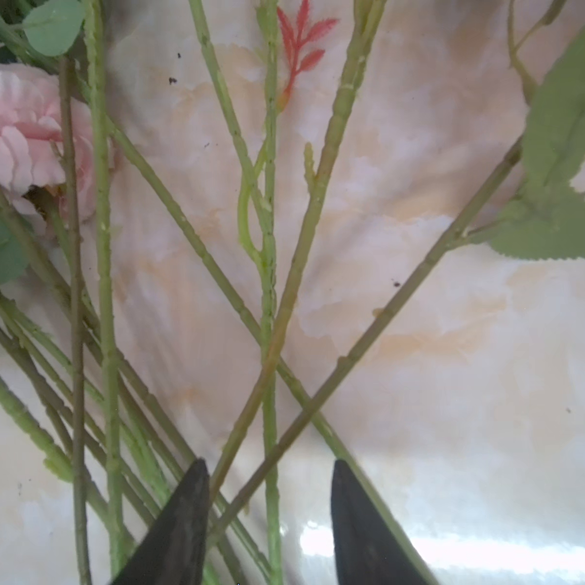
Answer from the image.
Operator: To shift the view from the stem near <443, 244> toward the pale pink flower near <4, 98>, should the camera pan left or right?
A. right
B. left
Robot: B
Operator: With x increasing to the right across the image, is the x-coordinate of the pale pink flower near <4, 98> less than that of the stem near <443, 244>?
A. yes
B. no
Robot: A
